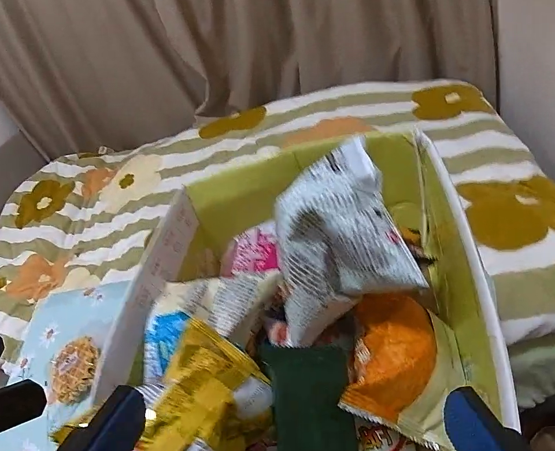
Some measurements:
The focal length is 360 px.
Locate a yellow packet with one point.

(200, 416)

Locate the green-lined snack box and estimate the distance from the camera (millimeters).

(472, 254), 183 mm

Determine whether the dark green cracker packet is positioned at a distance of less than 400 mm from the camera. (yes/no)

yes

